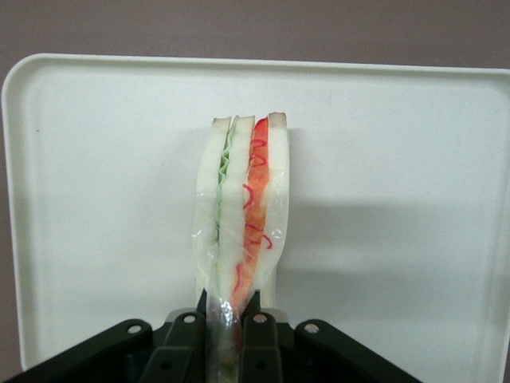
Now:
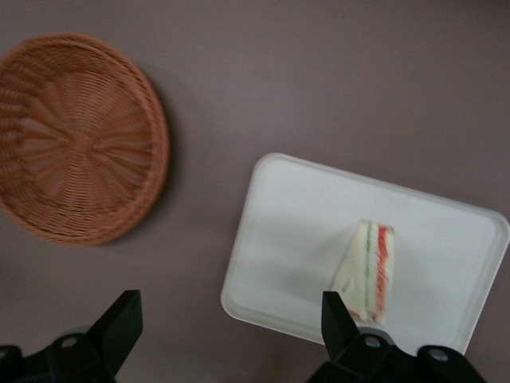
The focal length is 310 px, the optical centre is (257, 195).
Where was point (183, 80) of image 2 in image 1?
out of view
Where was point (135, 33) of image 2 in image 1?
out of view
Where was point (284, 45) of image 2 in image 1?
out of view
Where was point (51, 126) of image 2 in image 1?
out of view
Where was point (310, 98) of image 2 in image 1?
out of view
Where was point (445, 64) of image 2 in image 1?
out of view
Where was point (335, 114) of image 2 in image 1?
out of view
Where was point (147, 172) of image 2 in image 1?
out of view
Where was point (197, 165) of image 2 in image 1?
out of view
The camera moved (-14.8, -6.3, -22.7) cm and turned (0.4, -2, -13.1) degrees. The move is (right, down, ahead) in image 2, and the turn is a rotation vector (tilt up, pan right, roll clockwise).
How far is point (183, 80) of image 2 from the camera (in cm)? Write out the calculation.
Same point in image 1: out of view, so can't triangulate
Estimated depth ≈ 45.7 cm
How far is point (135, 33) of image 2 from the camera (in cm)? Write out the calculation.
Same point in image 1: out of view, so can't triangulate
Estimated depth ≈ 45.6 cm
